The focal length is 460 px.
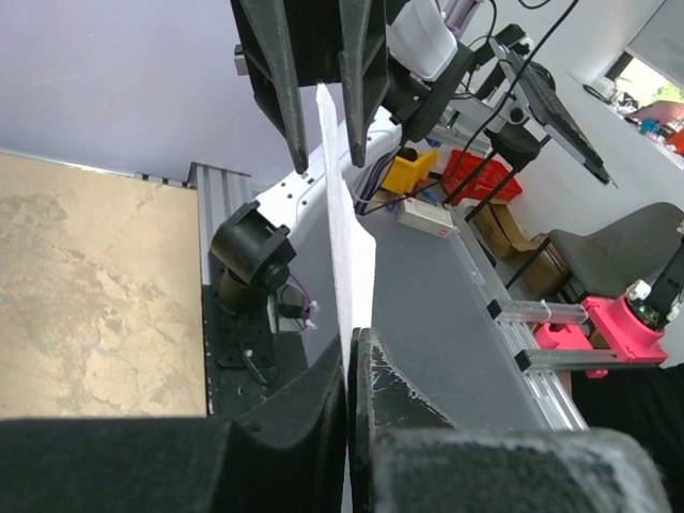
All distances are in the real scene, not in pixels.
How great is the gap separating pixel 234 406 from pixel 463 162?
255.7 cm

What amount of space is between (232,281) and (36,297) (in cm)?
20.3

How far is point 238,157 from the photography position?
31.89 inches

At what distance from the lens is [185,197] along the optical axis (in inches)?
29.17

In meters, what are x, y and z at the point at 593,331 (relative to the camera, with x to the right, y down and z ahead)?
(0.528, 0.158, 0.914)

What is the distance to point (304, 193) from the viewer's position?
20.75 inches

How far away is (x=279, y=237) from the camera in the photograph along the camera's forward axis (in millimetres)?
512

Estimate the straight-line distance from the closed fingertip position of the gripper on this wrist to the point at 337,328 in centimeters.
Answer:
51.5

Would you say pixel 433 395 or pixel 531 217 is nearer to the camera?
pixel 433 395

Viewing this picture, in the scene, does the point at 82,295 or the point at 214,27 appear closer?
the point at 82,295

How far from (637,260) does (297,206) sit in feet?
7.221

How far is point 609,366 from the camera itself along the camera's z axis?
834 millimetres

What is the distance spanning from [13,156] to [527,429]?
81.9cm

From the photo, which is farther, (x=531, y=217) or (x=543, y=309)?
(x=531, y=217)

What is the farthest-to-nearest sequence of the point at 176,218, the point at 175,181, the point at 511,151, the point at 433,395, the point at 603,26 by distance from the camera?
the point at 603,26 > the point at 511,151 > the point at 175,181 > the point at 176,218 > the point at 433,395

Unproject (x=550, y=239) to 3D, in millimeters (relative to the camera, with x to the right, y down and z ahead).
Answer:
(1053, -83, 2226)

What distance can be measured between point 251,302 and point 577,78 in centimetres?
288.6

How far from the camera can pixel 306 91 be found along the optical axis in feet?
2.452

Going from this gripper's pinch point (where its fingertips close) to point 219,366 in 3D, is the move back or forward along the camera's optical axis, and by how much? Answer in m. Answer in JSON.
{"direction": "forward", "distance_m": 0.394}

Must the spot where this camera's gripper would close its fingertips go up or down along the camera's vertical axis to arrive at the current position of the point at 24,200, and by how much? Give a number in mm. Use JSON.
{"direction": "up", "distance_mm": 97}

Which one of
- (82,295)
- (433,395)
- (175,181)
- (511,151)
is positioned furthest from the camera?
(511,151)

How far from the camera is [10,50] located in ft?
2.029

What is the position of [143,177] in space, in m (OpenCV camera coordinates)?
(-0.317, -0.126, 0.770)

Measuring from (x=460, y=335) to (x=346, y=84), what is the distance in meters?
0.632

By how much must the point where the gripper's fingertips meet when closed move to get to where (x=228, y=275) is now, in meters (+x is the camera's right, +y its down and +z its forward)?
(-0.142, -0.004, 0.420)

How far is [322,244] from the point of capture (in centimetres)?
78.5

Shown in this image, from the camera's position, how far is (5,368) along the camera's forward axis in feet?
1.512
